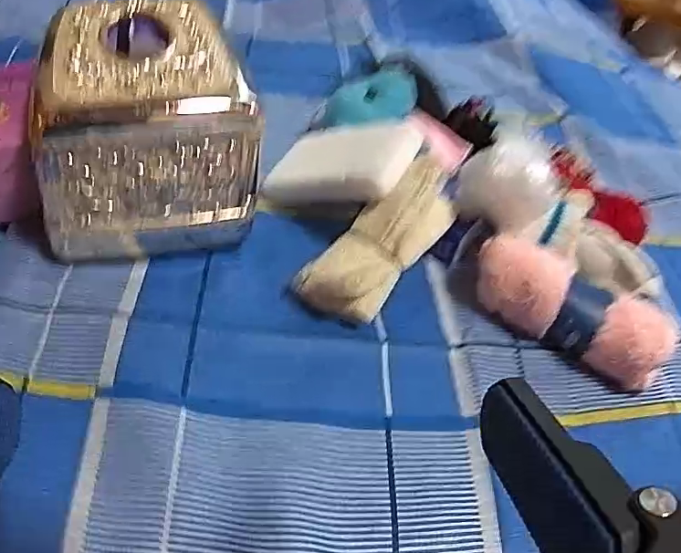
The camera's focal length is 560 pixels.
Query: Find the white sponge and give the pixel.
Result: 344,164
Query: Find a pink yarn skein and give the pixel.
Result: 572,306
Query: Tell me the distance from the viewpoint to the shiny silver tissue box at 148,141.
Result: Estimated at 25.3 centimeters.
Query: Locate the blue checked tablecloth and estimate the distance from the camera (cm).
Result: 262,397, 25.9 centimeters
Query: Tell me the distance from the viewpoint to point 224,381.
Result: The depth is 26.0 centimeters.
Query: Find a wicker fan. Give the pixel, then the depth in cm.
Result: The camera can't see the wicker fan from here.
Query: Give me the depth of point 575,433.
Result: Close to 26.7 centimeters.
